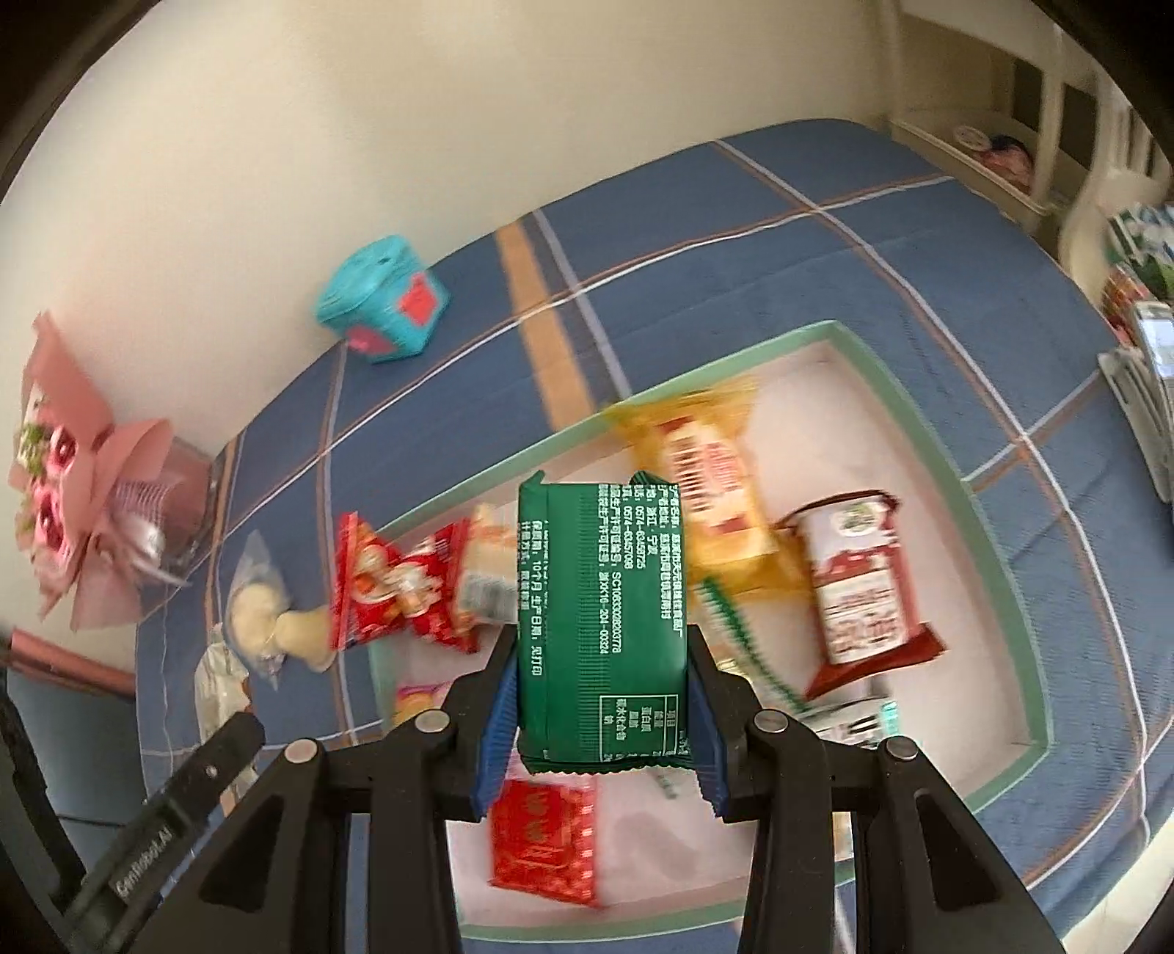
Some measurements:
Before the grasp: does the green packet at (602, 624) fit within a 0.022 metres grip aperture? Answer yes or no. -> No.
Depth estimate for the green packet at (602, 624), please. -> Looks like 0.102 metres.
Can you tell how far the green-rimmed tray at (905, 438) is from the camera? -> About 0.175 metres.
